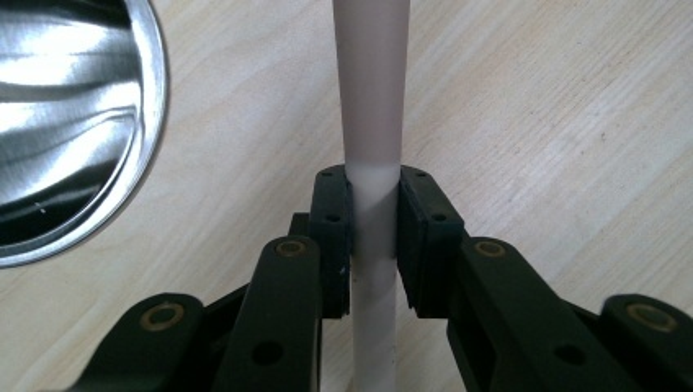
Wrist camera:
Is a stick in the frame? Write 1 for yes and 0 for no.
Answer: 1
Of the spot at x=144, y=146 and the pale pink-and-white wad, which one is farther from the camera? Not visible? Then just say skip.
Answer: skip
